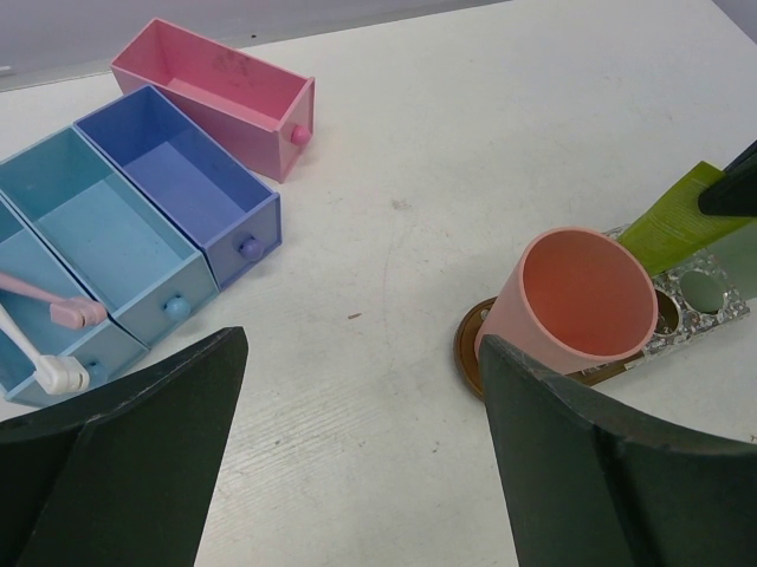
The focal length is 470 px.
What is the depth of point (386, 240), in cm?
45.2
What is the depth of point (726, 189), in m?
0.249
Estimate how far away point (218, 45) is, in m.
0.431
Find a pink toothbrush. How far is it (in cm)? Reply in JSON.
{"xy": [77, 312], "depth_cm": 29.3}
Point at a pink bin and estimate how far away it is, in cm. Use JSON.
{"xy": [253, 105], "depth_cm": 48.5}
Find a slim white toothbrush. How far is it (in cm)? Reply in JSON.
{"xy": [62, 375], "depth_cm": 27.6}
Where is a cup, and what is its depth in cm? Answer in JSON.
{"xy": [574, 306], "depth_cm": 34.7}
